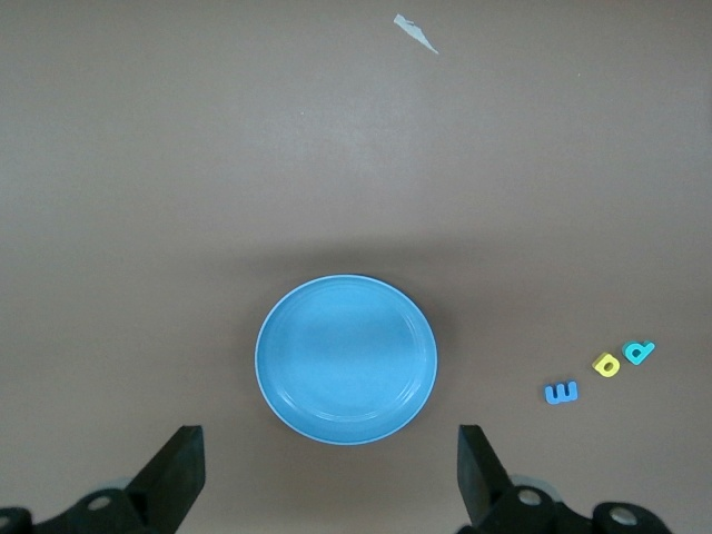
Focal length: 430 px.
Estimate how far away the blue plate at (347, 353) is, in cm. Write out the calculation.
Actual span: about 19.6 cm
Edges: (256, 359), (436, 359)
Apparent span = 436 - 256 = 180 px
Distance from the camera = focal length * actual span / apparent span = 430 * 19.6 / 180 = 46.8 cm
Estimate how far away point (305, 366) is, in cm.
48.7
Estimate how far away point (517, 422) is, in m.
0.506
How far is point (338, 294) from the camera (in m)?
0.471
